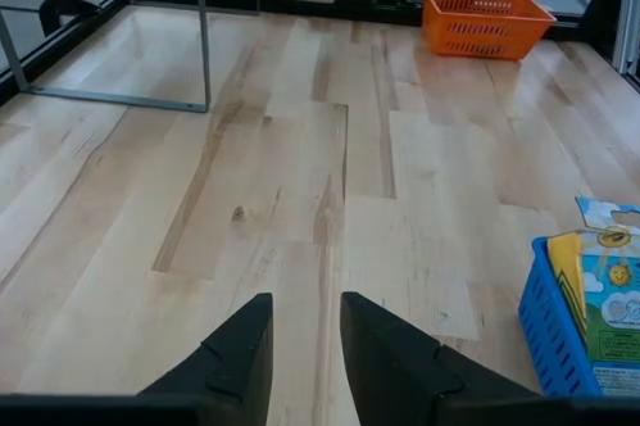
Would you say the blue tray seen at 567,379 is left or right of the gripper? Right
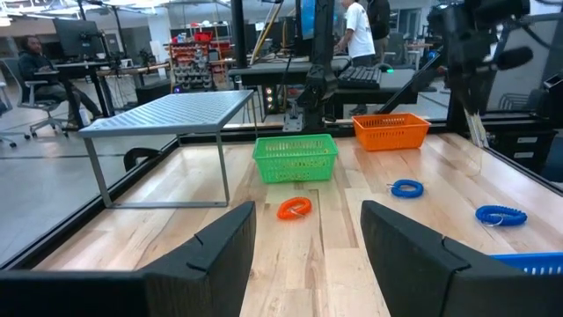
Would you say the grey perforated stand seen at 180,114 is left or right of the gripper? Left
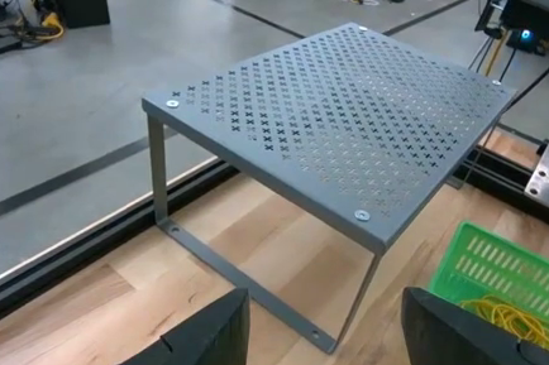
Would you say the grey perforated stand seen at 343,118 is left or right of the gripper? Right
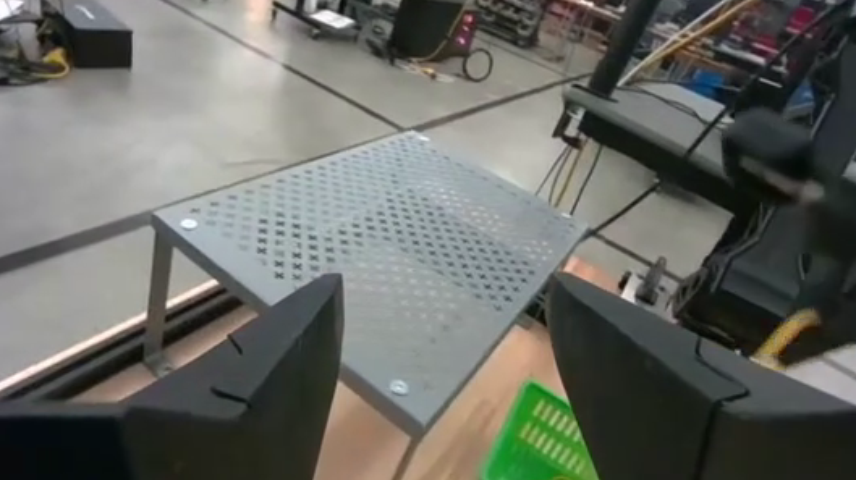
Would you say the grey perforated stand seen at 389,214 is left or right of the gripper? Left
